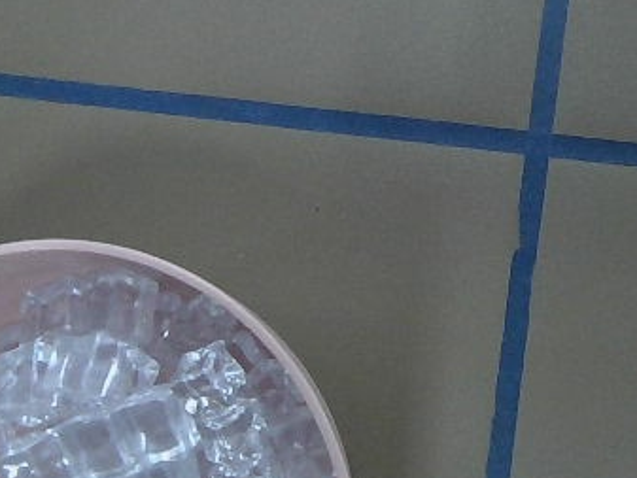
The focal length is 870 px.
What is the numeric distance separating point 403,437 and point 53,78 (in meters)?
0.220

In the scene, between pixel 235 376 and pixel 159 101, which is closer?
pixel 235 376

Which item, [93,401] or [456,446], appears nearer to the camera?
[93,401]

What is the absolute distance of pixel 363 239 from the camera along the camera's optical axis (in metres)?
0.371

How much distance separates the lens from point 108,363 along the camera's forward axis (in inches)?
12.91

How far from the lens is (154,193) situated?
39.1cm

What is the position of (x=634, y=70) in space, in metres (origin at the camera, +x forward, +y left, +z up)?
(0.349, -0.131, 0.070)

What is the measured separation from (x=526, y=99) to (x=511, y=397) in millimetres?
125

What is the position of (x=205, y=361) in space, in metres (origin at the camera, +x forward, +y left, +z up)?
(0.327, 0.041, -0.045)

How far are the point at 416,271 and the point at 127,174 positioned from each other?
13.4cm

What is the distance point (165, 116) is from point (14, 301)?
10.2cm

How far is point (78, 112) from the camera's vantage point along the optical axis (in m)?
0.398

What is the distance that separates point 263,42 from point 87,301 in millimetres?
133

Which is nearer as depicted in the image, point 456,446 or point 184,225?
point 456,446

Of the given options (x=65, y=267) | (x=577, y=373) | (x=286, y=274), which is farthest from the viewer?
(x=286, y=274)

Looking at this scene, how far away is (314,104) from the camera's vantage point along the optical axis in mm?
376

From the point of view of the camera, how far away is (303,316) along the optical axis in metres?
0.377

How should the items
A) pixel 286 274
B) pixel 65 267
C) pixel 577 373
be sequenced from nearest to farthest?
pixel 65 267, pixel 577 373, pixel 286 274

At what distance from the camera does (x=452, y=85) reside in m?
0.364

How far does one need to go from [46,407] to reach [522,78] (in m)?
0.225

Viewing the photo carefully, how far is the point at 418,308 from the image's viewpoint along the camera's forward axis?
366 millimetres

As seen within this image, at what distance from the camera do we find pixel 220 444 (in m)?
0.325

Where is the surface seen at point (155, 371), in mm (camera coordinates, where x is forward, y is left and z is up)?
(329, 58, -48)
